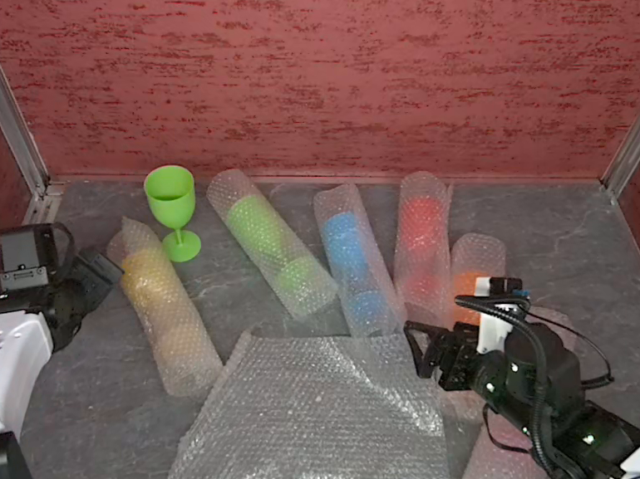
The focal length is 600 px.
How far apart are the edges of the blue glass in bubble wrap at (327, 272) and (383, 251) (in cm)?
10.4
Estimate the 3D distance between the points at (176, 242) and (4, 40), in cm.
45.0
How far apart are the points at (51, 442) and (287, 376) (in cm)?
36.4
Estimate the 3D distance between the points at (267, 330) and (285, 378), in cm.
9.8
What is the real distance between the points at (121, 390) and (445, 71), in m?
0.763
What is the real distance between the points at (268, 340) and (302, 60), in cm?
48.1
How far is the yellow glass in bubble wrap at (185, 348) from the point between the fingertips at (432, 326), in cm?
36.2
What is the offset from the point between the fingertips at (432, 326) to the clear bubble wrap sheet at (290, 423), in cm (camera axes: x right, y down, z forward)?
-19.2, 16.1, 10.0
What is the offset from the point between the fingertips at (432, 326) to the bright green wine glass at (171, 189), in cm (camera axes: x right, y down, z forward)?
-40.0, -20.3, 23.7
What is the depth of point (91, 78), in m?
1.073
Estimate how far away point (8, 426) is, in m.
0.480
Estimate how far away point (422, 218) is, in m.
1.063
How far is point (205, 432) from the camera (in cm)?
89.7
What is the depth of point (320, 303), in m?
1.043
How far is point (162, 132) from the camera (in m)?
1.178
